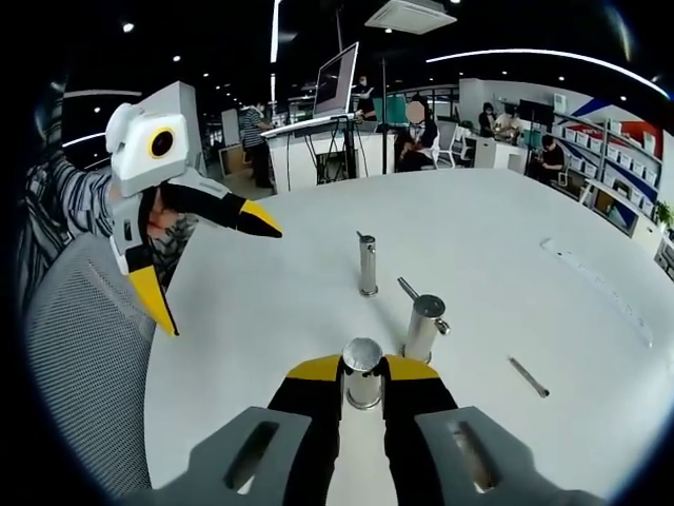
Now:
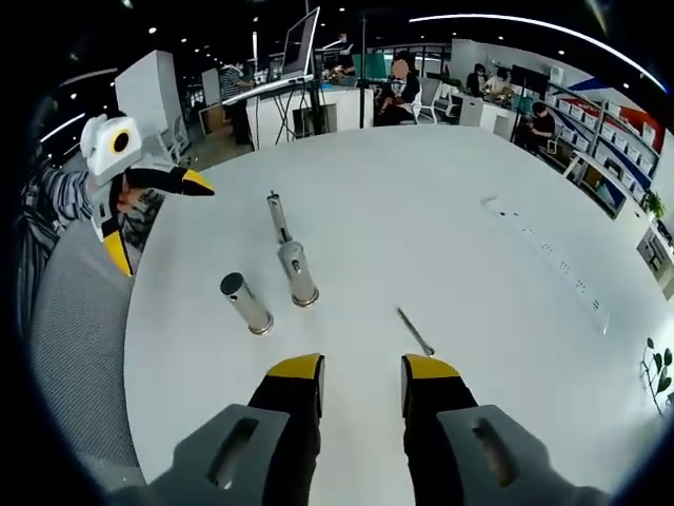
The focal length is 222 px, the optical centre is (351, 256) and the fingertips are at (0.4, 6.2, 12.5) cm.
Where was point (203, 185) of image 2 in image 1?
[267, 221]
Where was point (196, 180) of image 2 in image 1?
[258, 215]
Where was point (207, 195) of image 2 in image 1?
[270, 236]
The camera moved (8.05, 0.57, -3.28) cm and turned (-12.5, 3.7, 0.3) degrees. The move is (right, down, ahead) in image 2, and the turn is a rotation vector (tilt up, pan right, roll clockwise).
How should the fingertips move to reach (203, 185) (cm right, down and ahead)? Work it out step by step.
In image 1: (267, 221)
Lens distortion: too large to triangulate
Depth ≈ 20.7 cm
Right of the camera ≈ -17.2 cm
Down from the camera ≈ -8.4 cm
Offset = (right, down, depth) - fingertips = (-17.2, -8.4, 20.7) - (0.4, 6.2, 12.5) = (-17.6, -14.6, 8.2) cm
Would closing now pinch that exact spot? no
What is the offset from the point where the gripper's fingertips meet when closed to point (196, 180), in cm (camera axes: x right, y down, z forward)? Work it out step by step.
In image 1: (258, 215)
Lens distortion: too large to triangulate
Depth ≈ 20.1 cm
Right of the camera ≈ -18.1 cm
Down from the camera ≈ -8.9 cm
Offset = (right, down, depth) - fingertips = (-18.1, -8.9, 20.1) - (0.4, 6.2, 12.5) = (-18.5, -15.1, 7.6) cm
Would closing now pinch that exact spot? no
